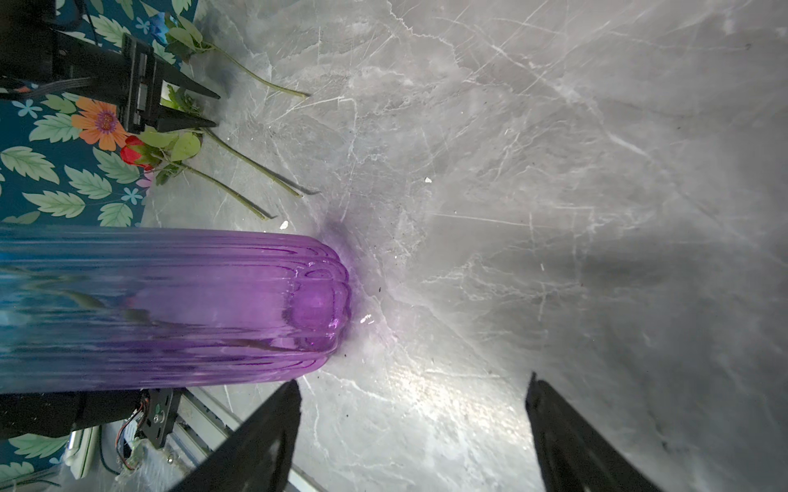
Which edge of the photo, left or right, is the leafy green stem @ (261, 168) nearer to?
Left

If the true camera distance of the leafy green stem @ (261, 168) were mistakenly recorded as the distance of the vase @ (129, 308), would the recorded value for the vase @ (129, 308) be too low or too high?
Too high

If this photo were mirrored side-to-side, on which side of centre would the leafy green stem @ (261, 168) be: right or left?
Right

